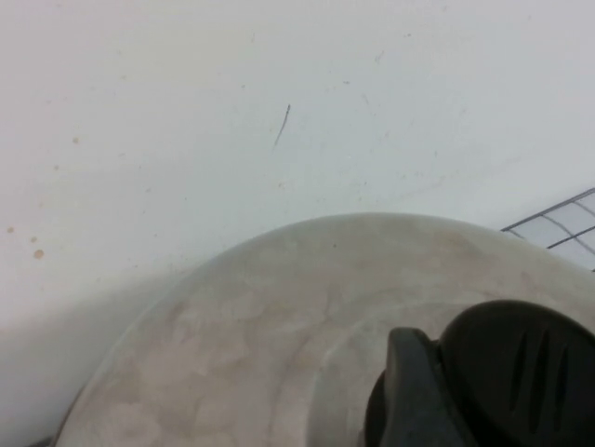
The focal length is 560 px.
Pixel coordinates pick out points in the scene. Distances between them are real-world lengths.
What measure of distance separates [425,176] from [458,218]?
7.9cm

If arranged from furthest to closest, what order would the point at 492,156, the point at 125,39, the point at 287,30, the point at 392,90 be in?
the point at 492,156, the point at 392,90, the point at 287,30, the point at 125,39

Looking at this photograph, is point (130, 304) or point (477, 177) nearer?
point (130, 304)

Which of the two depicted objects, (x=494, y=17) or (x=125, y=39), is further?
(x=494, y=17)

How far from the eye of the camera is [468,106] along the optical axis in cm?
40.9

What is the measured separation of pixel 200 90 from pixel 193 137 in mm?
25

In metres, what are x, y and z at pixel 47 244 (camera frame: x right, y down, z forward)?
(-0.121, 0.007, 0.278)

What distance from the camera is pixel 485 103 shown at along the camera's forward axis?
0.420 metres

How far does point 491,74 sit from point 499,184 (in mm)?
123

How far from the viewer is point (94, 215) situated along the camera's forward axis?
284 millimetres

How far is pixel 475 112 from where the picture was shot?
1.370 ft

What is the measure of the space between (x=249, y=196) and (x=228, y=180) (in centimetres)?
2.1

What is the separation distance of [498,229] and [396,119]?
0.218m

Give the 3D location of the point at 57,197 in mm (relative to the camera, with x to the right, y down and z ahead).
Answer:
(-112, -16, 268)

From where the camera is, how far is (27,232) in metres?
0.268

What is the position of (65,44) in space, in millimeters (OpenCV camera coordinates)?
(-94, -77, 232)

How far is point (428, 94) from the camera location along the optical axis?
1.241 feet

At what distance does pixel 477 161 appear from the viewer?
0.455 m

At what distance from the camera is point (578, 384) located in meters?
0.094

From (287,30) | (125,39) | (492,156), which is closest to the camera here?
(125,39)

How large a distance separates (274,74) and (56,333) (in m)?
0.185

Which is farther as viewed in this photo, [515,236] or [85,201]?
[515,236]

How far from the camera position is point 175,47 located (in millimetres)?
261
